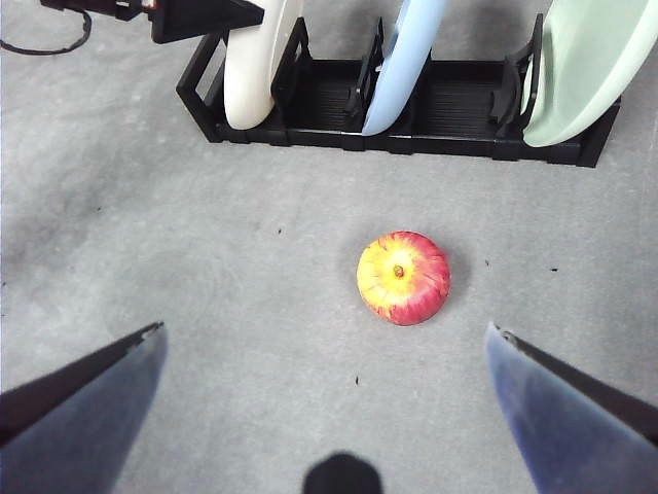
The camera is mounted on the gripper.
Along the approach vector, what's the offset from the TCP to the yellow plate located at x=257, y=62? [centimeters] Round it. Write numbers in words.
thirty centimetres
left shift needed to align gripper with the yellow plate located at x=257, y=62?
yes
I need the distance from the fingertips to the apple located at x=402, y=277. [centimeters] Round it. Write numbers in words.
twenty-two centimetres
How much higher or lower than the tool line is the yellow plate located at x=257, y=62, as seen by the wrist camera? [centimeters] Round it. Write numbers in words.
up seven centimetres
